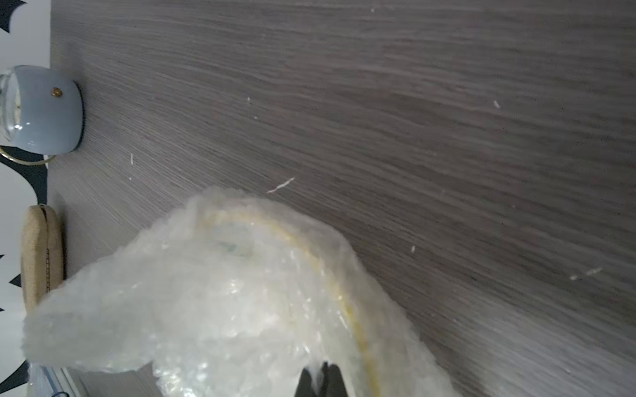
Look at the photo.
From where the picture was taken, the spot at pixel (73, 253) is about 0.42 m away.
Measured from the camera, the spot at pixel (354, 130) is 0.15 m away.
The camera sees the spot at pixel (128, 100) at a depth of 0.28 m.
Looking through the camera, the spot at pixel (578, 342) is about 0.10 m away.
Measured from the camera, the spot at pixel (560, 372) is 0.10 m away.
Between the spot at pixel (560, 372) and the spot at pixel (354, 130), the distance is 0.12 m.
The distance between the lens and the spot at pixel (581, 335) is 0.10 m.
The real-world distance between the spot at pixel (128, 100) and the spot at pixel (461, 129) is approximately 0.29 m.
